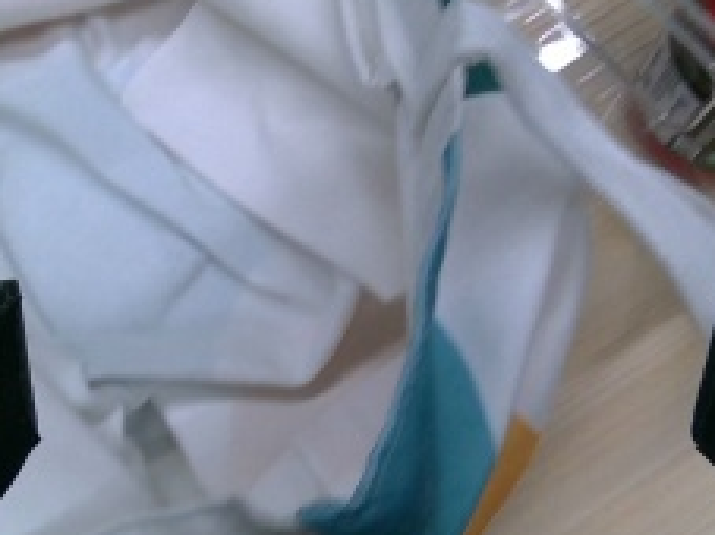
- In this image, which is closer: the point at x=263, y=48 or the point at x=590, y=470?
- The point at x=590, y=470.
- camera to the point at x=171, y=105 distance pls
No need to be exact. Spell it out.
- Twenty-seven centimetres.
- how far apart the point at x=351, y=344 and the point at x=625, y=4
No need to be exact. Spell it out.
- Eighteen centimetres.
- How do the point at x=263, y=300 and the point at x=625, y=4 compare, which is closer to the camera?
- The point at x=263, y=300.
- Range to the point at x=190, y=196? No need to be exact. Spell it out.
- Twenty-six centimetres.
